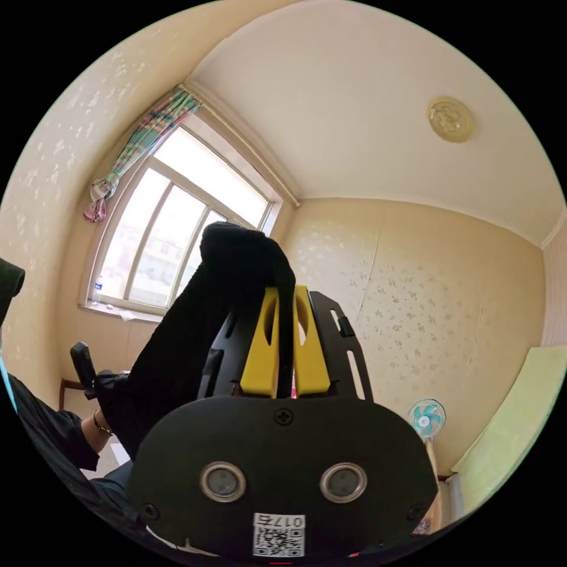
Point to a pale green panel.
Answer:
[519, 413]

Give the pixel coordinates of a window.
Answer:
(159, 235)

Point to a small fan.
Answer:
(426,416)

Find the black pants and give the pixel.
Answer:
(235, 260)

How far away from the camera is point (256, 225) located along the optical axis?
2276 millimetres
